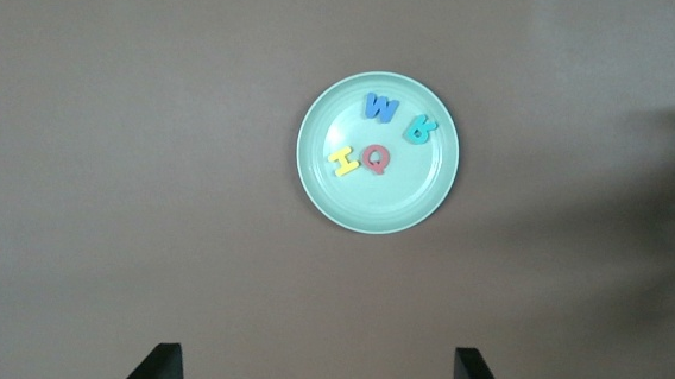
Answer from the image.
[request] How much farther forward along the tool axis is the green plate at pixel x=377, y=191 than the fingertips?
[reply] ~17.1 inches.
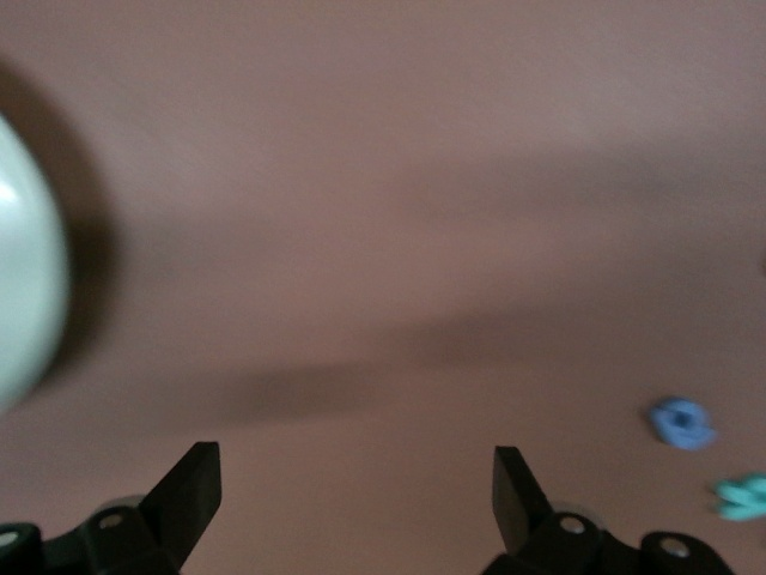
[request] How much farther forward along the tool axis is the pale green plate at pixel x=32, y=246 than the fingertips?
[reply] ~2.8 inches.
